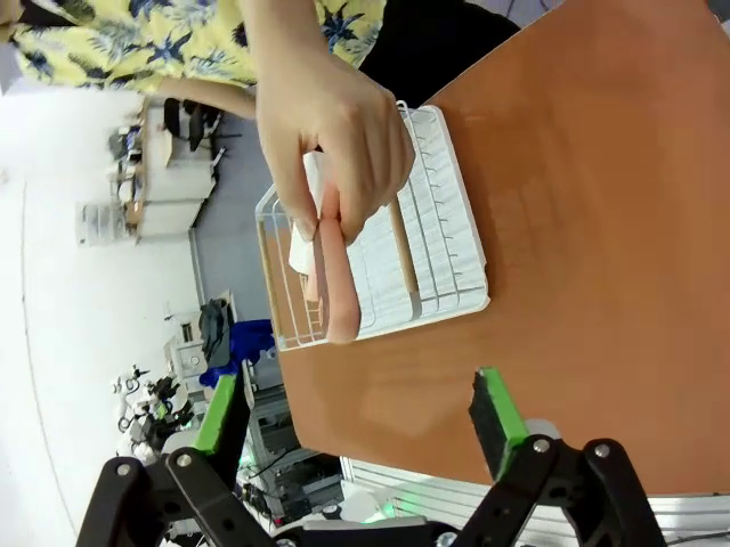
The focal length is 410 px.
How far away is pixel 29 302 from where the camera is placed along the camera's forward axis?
12.830 ft

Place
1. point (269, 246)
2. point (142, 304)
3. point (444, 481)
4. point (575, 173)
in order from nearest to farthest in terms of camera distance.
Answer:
point (575, 173)
point (444, 481)
point (269, 246)
point (142, 304)

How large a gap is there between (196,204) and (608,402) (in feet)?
16.512

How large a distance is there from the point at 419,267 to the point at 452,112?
244 mm

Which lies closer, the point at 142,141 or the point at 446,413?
the point at 446,413

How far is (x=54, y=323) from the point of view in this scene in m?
4.087

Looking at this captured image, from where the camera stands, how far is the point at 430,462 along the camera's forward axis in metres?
0.666

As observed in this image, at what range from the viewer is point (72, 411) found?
4.057 meters

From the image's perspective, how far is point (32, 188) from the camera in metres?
4.001

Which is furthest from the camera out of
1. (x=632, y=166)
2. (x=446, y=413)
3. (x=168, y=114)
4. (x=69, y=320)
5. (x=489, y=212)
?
(x=69, y=320)

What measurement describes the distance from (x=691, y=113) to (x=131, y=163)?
15.695ft

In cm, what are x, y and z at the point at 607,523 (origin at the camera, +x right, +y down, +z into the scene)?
(5.9, 5.9, 7.6)

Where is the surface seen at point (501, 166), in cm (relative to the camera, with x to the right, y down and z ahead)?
(17.3, -14.5, 49.6)

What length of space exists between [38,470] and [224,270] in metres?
3.662

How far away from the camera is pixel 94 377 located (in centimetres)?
430.4

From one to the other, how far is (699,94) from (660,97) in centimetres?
4.5

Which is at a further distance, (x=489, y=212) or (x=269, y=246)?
(x=269, y=246)

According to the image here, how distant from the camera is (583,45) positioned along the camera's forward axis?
0.370m

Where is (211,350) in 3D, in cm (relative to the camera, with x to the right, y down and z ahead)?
(-81.6, 37.1, 206.2)

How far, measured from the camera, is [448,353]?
2.006 feet

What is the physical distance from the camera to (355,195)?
27.7cm

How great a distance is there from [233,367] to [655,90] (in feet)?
6.483
